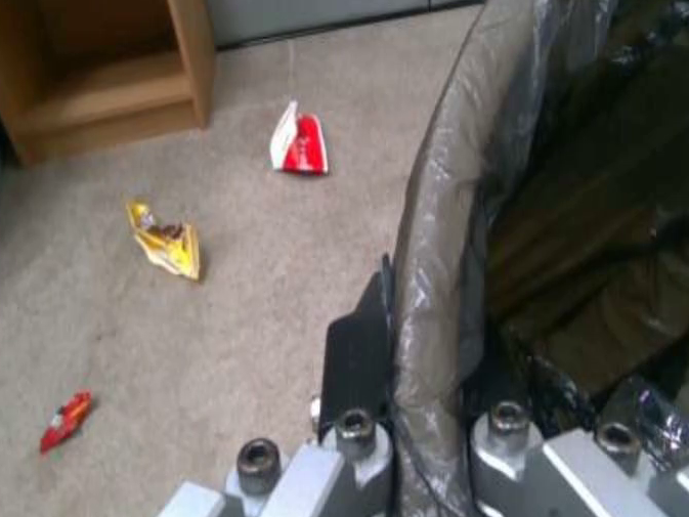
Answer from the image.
[INFO] the point at (34, 3) z distance from camera: 1152 millimetres
[INFO] depth to the point at (165, 312): 770 millimetres
[INFO] the point at (62, 443) range from camera: 648 millimetres
[INFO] the point at (9, 152) distance from viewpoint: 1108 millimetres
[INFO] range to the point at (11, 219): 967 millimetres
[INFO] depth to the point at (158, 434): 638 millimetres
[INFO] range to the point at (92, 105): 1073 millimetres
